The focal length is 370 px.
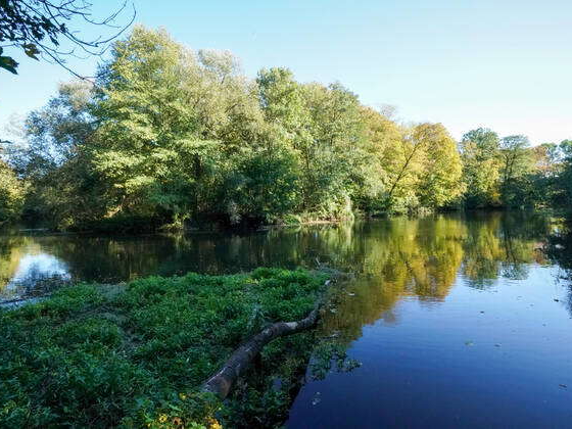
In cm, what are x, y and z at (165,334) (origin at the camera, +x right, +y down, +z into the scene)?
(-266, 265, 801)

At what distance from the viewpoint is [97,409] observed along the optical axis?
13.6 feet

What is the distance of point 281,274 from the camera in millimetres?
13946

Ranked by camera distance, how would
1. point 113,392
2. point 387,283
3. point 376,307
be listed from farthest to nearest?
point 387,283 → point 376,307 → point 113,392

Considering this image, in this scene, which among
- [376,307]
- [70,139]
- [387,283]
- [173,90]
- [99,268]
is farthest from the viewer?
[70,139]

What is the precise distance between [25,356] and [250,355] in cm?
361

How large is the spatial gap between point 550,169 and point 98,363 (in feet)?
311

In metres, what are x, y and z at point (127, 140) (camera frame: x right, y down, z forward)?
(-14.15, -6.60, 32.11)

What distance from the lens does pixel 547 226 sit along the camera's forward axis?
1520 inches

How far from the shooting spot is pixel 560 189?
3784 centimetres

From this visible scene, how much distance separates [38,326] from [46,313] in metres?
1.53

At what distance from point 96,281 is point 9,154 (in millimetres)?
29856

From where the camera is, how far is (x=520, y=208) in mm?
74302

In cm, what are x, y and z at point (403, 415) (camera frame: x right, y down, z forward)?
(196, 335, 615)

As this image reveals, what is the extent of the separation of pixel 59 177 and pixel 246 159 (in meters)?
19.2

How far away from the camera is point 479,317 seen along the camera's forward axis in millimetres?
10981

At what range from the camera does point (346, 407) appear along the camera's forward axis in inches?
249

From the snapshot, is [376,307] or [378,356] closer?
[378,356]

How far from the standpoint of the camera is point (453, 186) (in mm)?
67773

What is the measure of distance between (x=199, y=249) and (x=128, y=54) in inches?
835

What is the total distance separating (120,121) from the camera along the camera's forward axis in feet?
103

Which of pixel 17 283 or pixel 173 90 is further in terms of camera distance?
pixel 173 90
